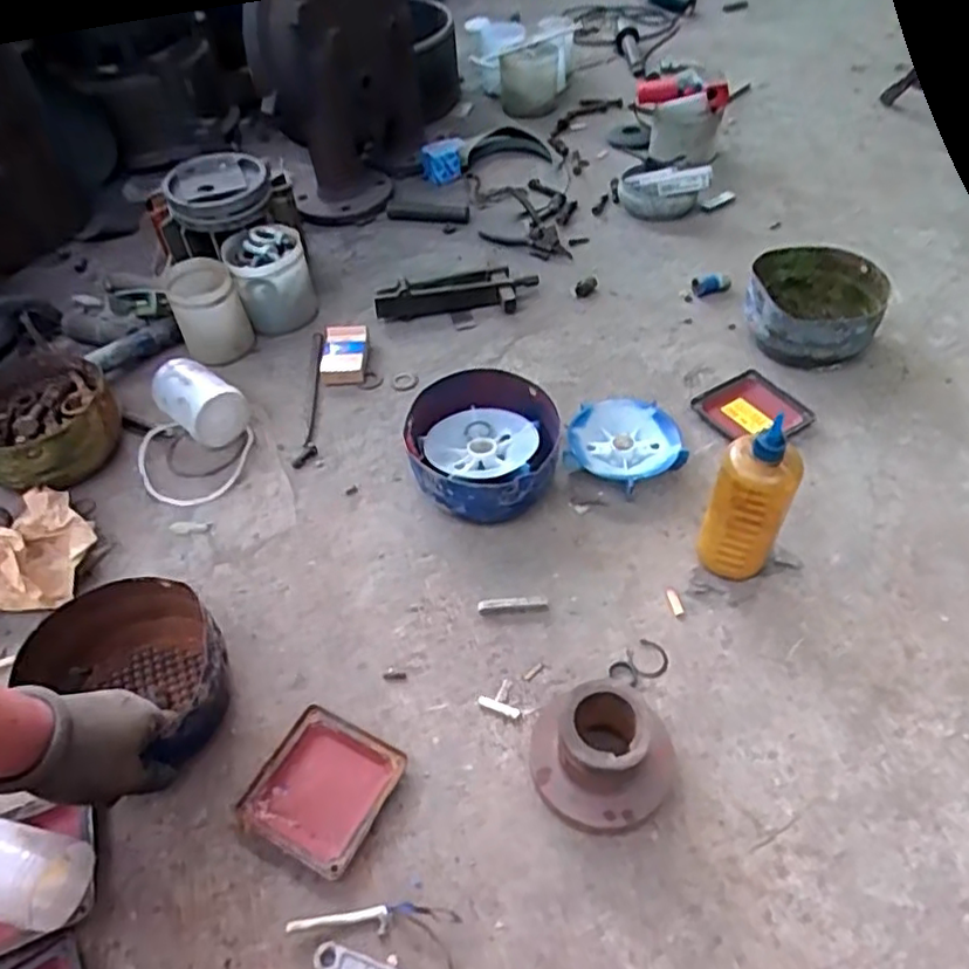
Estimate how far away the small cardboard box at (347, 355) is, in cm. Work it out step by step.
Opposite edges: (344, 326), (344, 384)
True size ≈ 8.0 cm
Size in pixels = 384 - 326 = 58 px
Focal length ≈ 730 px
Depth = focal length * true size / size in pixels = 730 * 8.0 / 58 = 100.7 cm
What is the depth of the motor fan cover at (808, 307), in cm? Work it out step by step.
Opposite edges: (743, 304), (888, 304)
True size ≈ 19.3 cm
Size in pixels = 888 - 743 = 145 px
Depth = focal length * true size / size in pixels = 730 * 19.3 / 145 = 97.2 cm
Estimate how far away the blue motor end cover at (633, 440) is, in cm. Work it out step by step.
Opposite edges: (563, 452), (688, 452)
True size ≈ 14.7 cm
Size in pixels = 688 - 563 = 125 px
Depth = focal length * true size / size in pixels = 730 * 14.7 / 125 = 85.8 cm
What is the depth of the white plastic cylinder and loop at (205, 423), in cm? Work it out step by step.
Opposite edges: (186, 357), (186, 507)
True size ≈ 18.3 cm
Size in pixels = 507 - 357 = 150 px
Depth = focal length * true size / size in pixels = 730 * 18.3 / 150 = 89.1 cm
